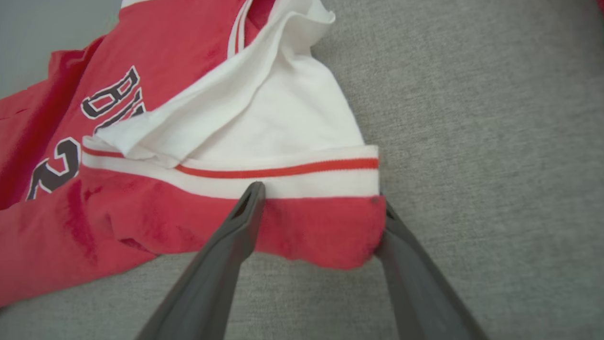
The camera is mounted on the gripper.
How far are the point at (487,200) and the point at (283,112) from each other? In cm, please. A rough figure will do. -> 9
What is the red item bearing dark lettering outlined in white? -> A sports jersey
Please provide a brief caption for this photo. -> Gripper at the edge of red and white fabric
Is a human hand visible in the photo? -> No, there is no human hand visible.
